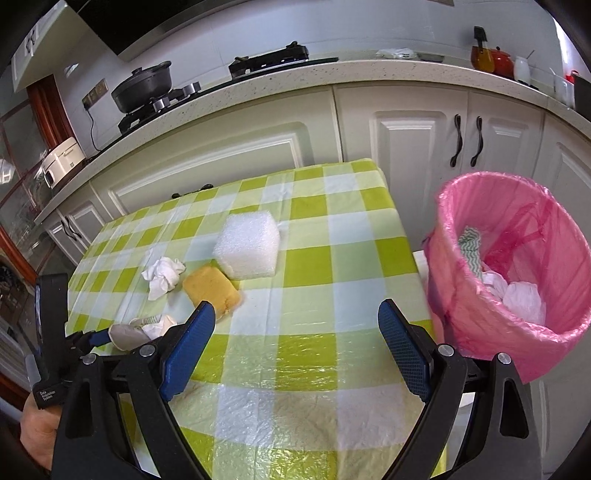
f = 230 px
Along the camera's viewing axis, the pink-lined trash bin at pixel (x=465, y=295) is 139 mm out.
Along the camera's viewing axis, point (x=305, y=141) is 422 mm out.
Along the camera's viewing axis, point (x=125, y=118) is 532 mm out.
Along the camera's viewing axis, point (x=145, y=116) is 556 mm out.
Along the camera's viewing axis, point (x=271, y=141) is 426 mm out.
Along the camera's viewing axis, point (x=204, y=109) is 343 mm out.
